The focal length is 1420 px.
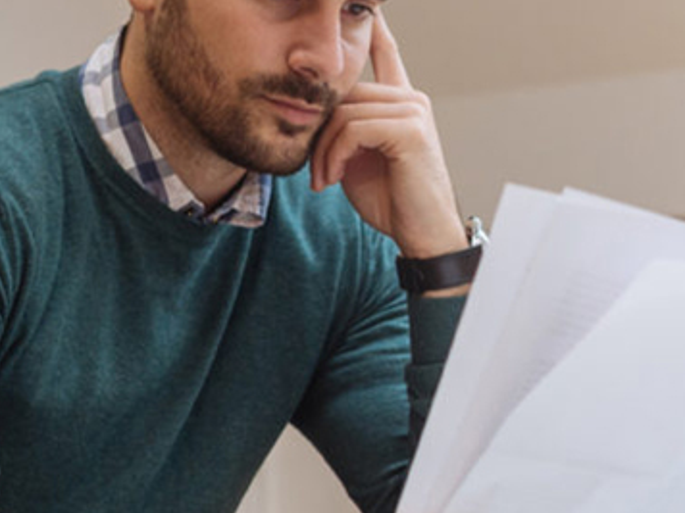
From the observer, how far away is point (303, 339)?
3.85 ft

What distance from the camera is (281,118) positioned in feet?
3.58

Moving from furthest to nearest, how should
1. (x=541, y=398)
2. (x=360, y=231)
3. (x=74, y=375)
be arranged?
(x=360, y=231) > (x=74, y=375) > (x=541, y=398)

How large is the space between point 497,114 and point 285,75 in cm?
195

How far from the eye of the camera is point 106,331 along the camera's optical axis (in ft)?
3.45

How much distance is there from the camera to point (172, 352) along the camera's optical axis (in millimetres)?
1090

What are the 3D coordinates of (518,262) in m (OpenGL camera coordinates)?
(0.08, 0.00, -0.65)

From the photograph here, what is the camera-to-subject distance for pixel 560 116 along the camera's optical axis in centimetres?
293

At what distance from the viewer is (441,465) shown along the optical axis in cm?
65

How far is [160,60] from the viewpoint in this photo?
111cm

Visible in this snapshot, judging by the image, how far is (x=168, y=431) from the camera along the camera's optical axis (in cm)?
109

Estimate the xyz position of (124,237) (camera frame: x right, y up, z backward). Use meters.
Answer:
(-0.17, 0.01, -1.08)

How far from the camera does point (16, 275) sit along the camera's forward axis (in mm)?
973

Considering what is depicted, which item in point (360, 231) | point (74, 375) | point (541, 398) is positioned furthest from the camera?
point (360, 231)

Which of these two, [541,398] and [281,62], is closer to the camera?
[541,398]

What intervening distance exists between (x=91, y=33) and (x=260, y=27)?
5.67 ft

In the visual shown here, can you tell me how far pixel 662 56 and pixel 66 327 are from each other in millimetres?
2014

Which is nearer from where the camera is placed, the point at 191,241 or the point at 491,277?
the point at 491,277

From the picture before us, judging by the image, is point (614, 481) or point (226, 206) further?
point (226, 206)

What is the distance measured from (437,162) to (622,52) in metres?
1.77

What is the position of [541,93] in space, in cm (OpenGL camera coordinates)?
(41, 34, -295)

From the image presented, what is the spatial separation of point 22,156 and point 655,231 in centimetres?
53

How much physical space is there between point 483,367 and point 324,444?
56 centimetres
